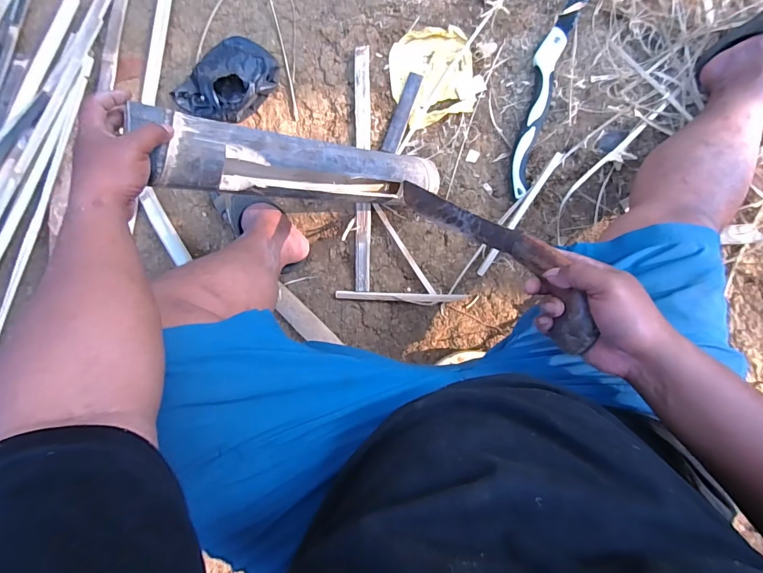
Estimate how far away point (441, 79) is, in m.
0.774
